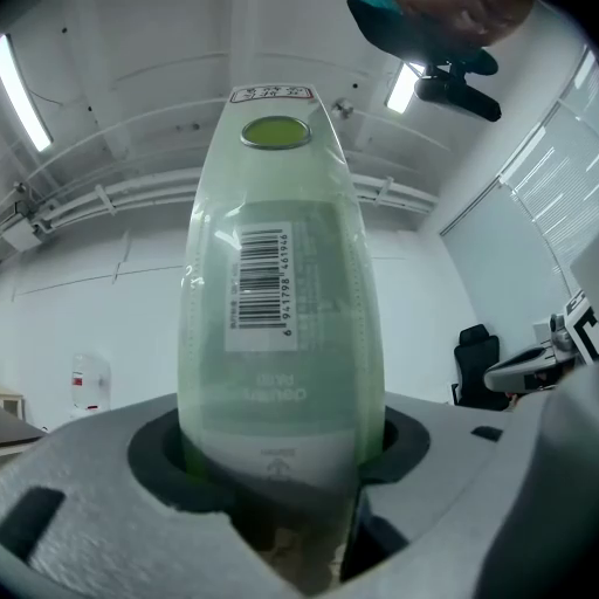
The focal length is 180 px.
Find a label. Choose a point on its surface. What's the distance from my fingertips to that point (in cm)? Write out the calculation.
Where the fingertips would meet: at (291, 379), depth ≈ 11.0 cm
Label: at (260, 318), depth ≈ 6.5 cm
Ahead = object depth − fingertip depth = 6.5 − 11.0 = -4.5 cm
Right of the fingertips ≈ -1.5 cm
Down from the fingertips ≈ -4.6 cm
Total distance = √(ahead² + right² + down²) = √((-4.5)² + (-1.5)² + (-4.6)²) = 6.6 cm
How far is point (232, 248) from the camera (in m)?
0.072
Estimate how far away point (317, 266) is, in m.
0.069
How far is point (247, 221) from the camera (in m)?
0.075
